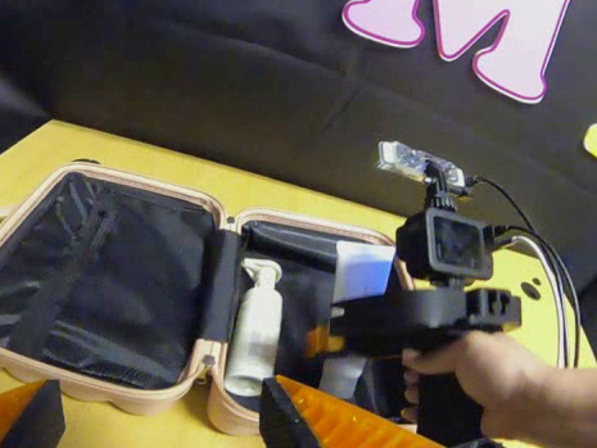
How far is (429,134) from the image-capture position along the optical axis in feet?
2.102

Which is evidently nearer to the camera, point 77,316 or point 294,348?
point 77,316

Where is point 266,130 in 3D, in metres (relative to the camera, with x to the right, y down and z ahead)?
(-0.048, -0.171, 0.659)

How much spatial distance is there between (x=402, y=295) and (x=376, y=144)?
0.450 metres

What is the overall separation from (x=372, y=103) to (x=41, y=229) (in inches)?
19.39

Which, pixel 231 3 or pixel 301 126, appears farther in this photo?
pixel 301 126

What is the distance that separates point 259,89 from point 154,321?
40.6 cm

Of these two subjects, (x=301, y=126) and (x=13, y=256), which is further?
(x=301, y=126)

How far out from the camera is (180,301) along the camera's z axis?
0.390 metres

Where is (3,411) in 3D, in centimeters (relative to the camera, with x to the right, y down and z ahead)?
(-9.0, 7.4, 9.8)

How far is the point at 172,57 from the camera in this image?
1.765ft

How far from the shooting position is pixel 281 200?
2.387 ft

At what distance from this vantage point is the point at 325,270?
22.23 inches

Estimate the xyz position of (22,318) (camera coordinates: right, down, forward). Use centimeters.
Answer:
(-22.9, 9.9, 29.2)

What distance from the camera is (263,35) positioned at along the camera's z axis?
509 mm

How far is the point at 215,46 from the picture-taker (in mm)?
522

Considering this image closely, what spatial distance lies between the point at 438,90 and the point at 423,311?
17.85 inches

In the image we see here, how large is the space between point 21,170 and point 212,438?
529mm

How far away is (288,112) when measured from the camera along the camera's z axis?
62.0 cm

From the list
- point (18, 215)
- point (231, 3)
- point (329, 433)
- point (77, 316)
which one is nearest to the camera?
point (329, 433)

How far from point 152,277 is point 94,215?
0.124 m

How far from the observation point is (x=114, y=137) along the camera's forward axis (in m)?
0.712

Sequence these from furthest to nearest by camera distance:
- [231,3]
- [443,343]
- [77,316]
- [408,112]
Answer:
[408,112], [231,3], [77,316], [443,343]
